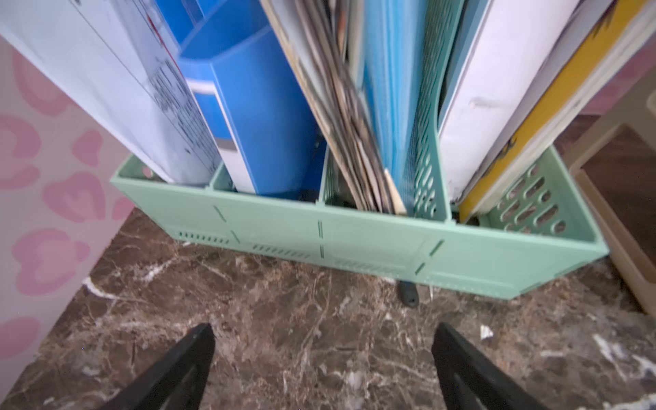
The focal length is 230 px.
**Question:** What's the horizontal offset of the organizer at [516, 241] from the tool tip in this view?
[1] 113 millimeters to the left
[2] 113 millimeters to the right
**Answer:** 2

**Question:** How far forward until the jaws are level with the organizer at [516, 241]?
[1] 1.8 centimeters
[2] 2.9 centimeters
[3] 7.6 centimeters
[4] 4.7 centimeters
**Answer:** 4

